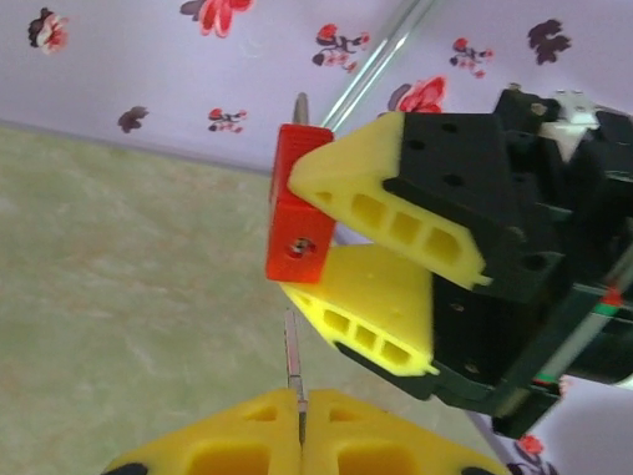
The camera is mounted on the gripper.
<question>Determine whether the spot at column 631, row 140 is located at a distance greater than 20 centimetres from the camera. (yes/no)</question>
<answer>No.</answer>
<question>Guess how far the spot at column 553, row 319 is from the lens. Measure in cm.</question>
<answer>Around 13.3 centimetres.</answer>
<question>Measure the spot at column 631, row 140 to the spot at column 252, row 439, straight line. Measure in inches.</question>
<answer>Roughly 5.4 inches.</answer>
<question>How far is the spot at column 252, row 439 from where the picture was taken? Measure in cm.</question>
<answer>7.1 centimetres.</answer>
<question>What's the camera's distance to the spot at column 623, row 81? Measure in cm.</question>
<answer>58.0 centimetres.</answer>
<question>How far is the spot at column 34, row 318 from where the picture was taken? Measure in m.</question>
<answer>Estimated at 0.350 metres.</answer>
